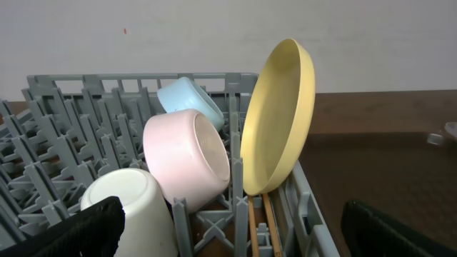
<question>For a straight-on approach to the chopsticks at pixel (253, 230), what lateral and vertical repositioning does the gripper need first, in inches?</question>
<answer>Right by 1.0 inches, down by 5.5 inches</answer>
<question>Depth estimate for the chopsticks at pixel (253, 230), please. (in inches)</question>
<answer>10.0 inches</answer>
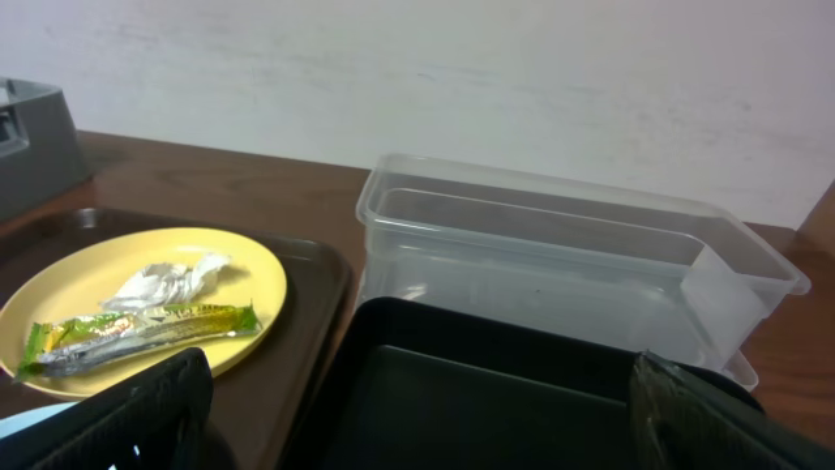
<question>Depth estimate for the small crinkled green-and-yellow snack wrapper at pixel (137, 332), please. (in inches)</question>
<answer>11.0 inches</answer>
